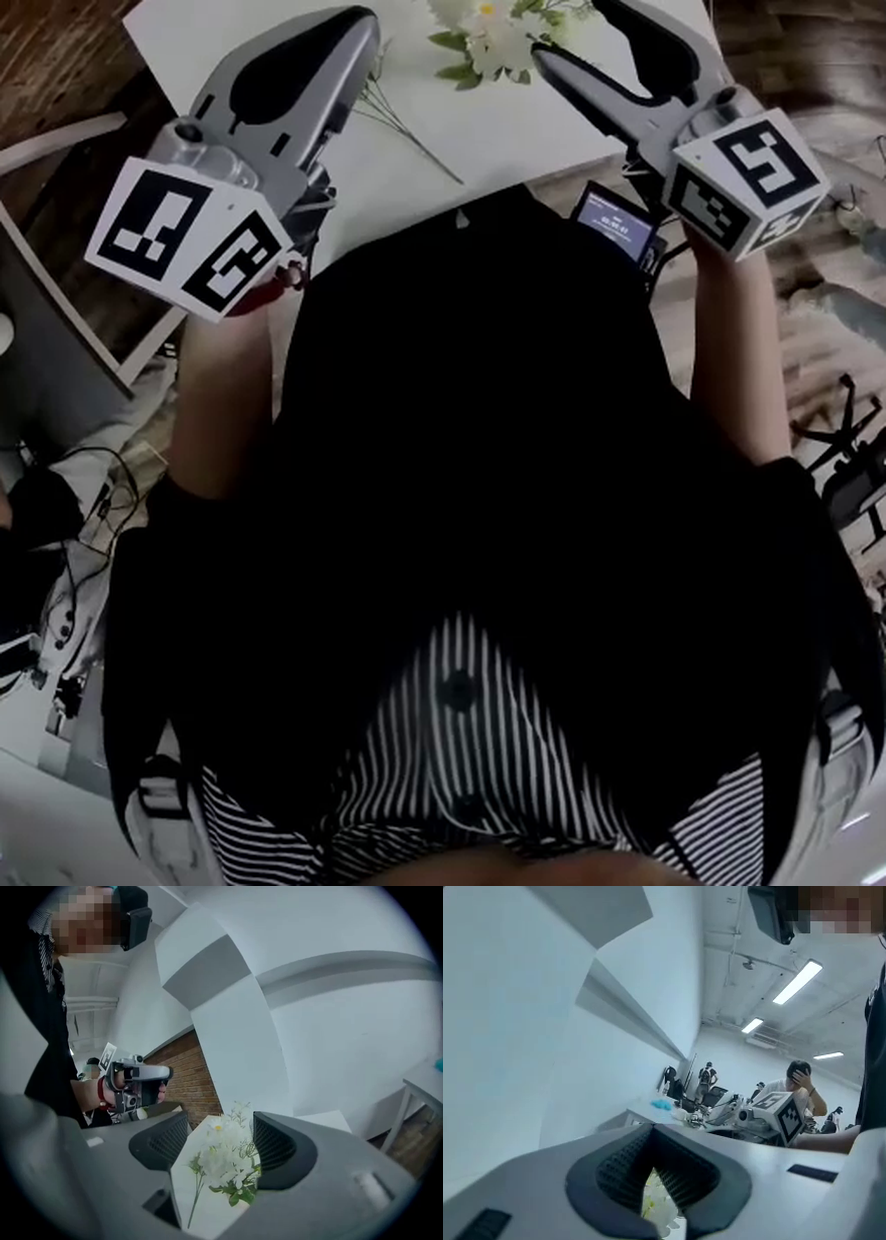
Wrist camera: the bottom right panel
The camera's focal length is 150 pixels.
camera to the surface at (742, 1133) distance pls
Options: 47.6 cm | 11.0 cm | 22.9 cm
22.9 cm
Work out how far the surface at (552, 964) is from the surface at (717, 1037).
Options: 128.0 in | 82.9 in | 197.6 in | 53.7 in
197.6 in
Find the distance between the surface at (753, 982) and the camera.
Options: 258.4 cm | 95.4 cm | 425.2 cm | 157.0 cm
258.4 cm
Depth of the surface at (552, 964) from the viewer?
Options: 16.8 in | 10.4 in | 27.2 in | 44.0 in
10.4 in
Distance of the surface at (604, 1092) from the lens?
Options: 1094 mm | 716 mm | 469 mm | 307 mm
1094 mm
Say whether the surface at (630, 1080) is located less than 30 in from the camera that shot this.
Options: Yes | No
No
